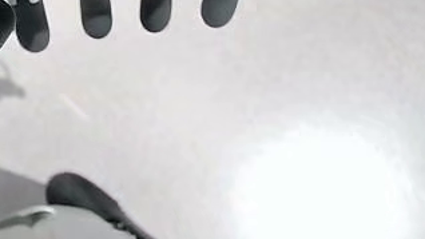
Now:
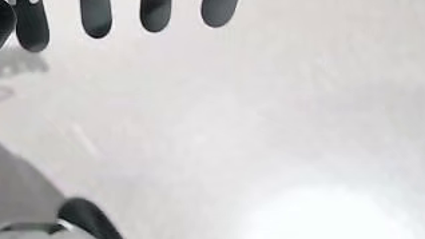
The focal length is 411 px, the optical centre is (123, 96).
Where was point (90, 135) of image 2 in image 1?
[62, 108]
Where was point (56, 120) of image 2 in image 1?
[26, 101]
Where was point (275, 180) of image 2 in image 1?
[245, 110]
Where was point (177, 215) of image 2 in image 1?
[160, 164]
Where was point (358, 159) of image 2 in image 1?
[315, 73]
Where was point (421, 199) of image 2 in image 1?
[378, 96]
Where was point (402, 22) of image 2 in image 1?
out of view
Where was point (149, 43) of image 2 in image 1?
hidden
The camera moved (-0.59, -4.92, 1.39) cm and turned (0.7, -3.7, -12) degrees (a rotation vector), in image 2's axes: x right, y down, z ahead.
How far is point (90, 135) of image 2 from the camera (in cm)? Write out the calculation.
In image 1: (62, 108)
Lens distortion: small
Without the rotation = (62, 108) rotated by (-0.7, 3.7, 12) degrees = (87, 103)
Shift in y = 103 − 135 = -32 px
Pixels from centre = 103 − 96 = 7 px
Depth = (focal length × move down − pixels from centre × move ahead) / shift = (411 × (-4.92) − 7 × 1.39) / (-32) = (-2022.12 − 9.73) / (-32) = -2031.85 / (-32) = 63.5 cm
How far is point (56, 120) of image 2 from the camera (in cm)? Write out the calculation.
In image 1: (26, 101)
Lens distortion: small
Without the rotation = (26, 101) rotated by (-0.7, 3.7, 12) degrees = (54, 89)
Shift in y = 89 − 120 = -31 px
Pixels from centre = 89 − 96 = -7 px
Depth = (focal length × move down − pixels from centre × move ahead) / shift = (411 × (-4.92) − (-7) × 1.39) / (-31) = (-2022.12 − (-9.73)) / (-31) = -2012.39 / (-31) = 64.9 cm
